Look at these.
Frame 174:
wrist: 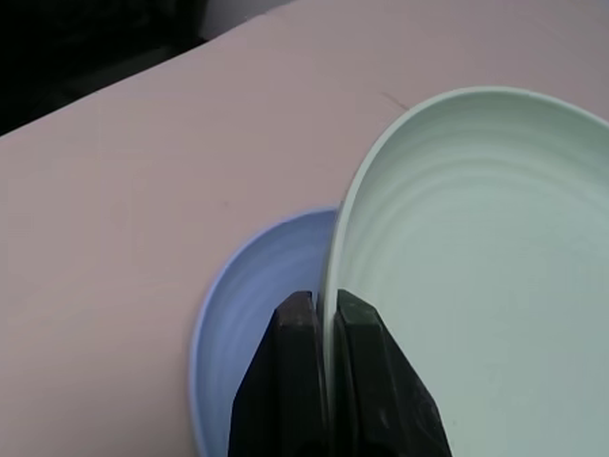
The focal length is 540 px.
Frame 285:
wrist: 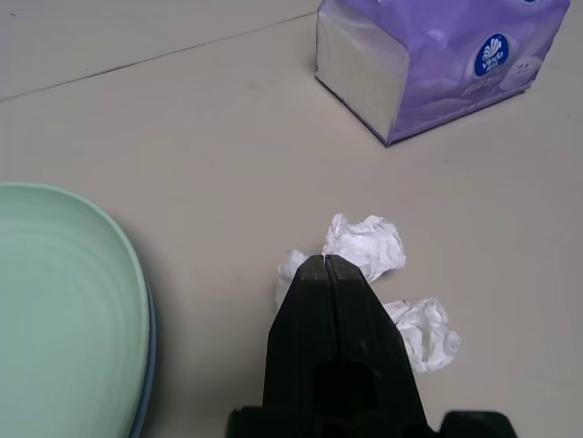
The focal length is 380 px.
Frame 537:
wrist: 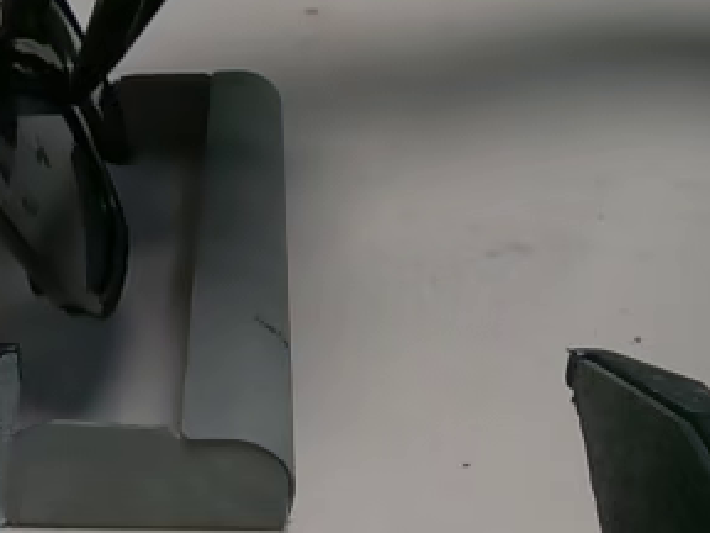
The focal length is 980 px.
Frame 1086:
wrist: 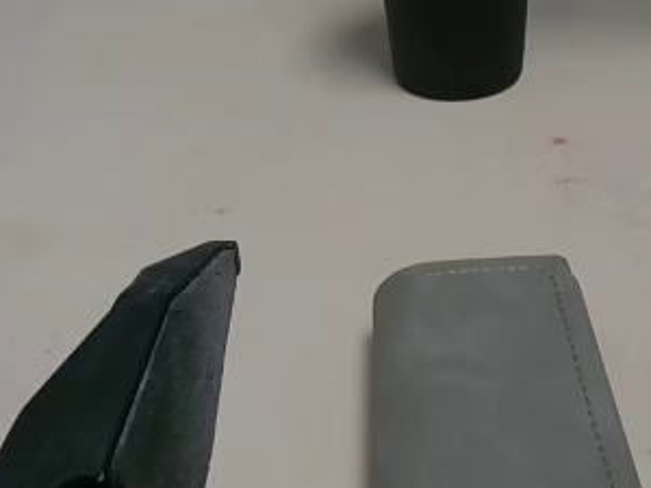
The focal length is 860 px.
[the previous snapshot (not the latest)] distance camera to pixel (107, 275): 21 centimeters
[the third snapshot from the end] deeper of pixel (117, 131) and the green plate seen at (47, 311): pixel (117, 131)
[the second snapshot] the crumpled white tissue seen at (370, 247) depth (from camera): 14 centimeters
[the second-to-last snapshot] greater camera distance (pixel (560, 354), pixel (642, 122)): pixel (642, 122)
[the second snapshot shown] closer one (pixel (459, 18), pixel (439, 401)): pixel (439, 401)
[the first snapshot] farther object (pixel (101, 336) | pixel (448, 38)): pixel (448, 38)
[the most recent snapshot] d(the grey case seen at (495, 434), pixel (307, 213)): 15 centimeters
